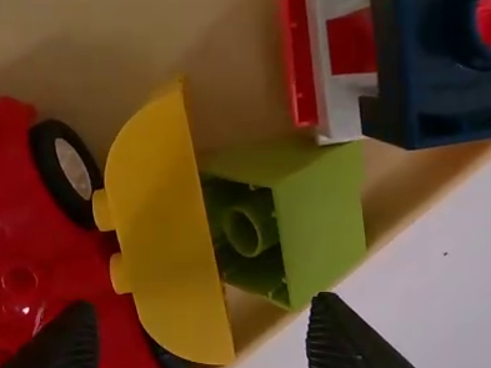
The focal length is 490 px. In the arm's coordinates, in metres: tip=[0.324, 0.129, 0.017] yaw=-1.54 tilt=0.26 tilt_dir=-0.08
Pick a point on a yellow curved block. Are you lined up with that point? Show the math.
Yellow curved block: at (169, 242)
Spot straight below the gripper: (203, 290)
Offset right in the picture ≈ -0.008 m
Offset up in the picture ≈ 0.012 m
Picture right, in the arm's axes = (cos(yaw), sin(yaw)) = (cos(-1.54), sin(-1.54)) = (0.031, -1.000)
Picture up, in the arm's axes = (-sin(yaw), cos(yaw)) = (1.000, 0.031)
Move = offset right · picture right + offset up · picture up = -0.008 · (0.031, -1.000) + 0.012 · (1.000, 0.031) = (0.012, 0.008) m
New position = tip + move = (0.324, 0.129) + (0.012, 0.008) = (0.336, 0.137) m
Length of the move = √(0.012² + 0.008²) = 0.014 m
Lined up (within 0.02 m)? 0.014 < 0.02, so yes
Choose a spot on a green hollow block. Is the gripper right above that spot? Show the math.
Green hollow block: at (324, 218)
Spot straight below the gripper: (203, 290)
Offset right in the picture ≈ 0.027 m
Offset up in the picture ≈ 0.014 m
Picture right, in the arm's axes = (cos(yaw), sin(yaw)) = (cos(-1.54), sin(-1.54)) = (0.031, -1.000)
Picture up, in the arm's axes = (-sin(yaw), cos(yaw)) = (1.000, 0.031)
Move = offset right · picture right + offset up · picture up = 0.027 · (0.031, -1.000) + 0.014 · (1.000, 0.031) = (0.015, -0.027) m
New position = tip + move = (0.324, 0.129) + (0.015, -0.027) = (0.339, 0.102) m
Length of the move = √(0.015² + (-0.027)²) = 0.031 m
Lined up (within 0.02 m)? 0.031 ≥ 0.02, so no
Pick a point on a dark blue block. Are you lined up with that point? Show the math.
Dark blue block: at (399, 30)
Spot straight below the gripper: (203, 290)
Offset right in the picture ≈ 0.026 m
Offset up in the picture ≈ 0.055 m
Picture right, in the arm's axes = (cos(yaw), sin(yaw)) = (cos(-1.54), sin(-1.54)) = (0.031, -1.000)
Picture up, in the arm's axes = (-sin(yaw), cos(yaw)) = (1.000, 0.031)
Move = offset right · picture right + offset up · picture up = 0.026 · (0.031, -1.000) + 0.055 · (1.000, 0.031) = (0.056, -0.024) m
New position = tip + move = (0.324, 0.129) + (0.056, -0.024) = (0.380, 0.105) m
Length of the move = √(0.056² + (-0.024)²) = 0.061 m
Lined up (within 0.02 m)? 0.061 ≥ 0.02, so no
